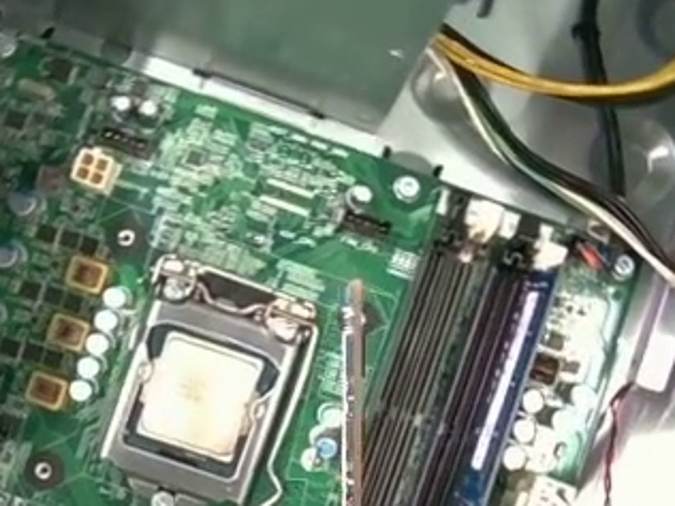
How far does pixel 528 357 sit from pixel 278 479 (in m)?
0.084

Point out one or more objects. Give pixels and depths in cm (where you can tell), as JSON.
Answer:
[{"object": "ram", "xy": [353, 451]}, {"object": "blue-edged strip", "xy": [494, 430], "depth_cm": 23.7}, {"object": "processor socket", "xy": [197, 400], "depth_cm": 25.1}]

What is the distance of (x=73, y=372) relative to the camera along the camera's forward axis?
25.4 centimetres

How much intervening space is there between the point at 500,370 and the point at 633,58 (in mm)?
119

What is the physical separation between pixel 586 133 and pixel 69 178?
0.550 ft

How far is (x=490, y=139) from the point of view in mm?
266

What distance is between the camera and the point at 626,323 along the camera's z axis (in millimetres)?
280

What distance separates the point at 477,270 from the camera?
266mm

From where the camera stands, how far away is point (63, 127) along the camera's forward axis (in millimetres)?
261

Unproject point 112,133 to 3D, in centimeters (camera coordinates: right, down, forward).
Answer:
(-6.7, -3.6, 25.4)

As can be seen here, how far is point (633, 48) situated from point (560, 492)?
0.150 m

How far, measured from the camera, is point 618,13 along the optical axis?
292 millimetres

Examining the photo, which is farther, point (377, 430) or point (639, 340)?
point (639, 340)

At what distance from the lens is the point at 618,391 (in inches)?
10.91

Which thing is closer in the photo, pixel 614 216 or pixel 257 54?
pixel 257 54

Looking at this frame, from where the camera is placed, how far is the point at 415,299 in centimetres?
26.0

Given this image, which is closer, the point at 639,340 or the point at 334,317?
the point at 334,317

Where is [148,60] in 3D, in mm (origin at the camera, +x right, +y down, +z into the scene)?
(-61, -62, 275)
